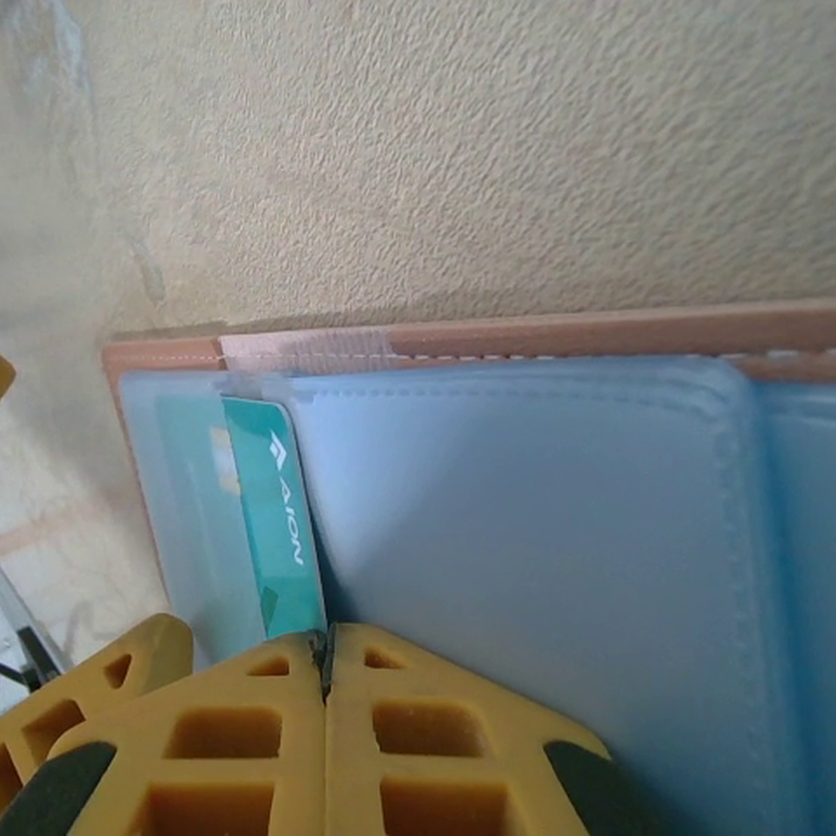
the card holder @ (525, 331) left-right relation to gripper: Right
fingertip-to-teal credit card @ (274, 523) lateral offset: Left by 0.9 centimetres
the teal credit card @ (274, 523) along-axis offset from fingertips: 1.6 centimetres
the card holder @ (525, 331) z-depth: 6.3 centimetres
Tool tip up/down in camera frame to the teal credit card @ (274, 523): Up
